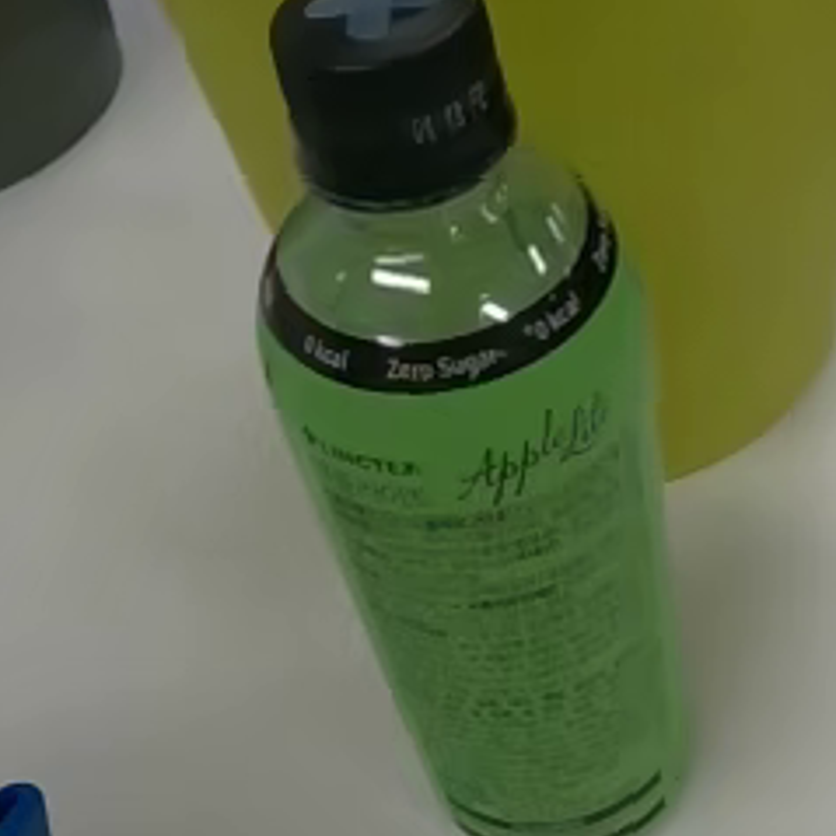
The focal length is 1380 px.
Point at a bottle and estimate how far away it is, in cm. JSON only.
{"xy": [463, 376], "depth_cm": 19.8}
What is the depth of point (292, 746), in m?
0.344
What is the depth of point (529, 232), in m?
0.200
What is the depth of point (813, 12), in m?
0.286
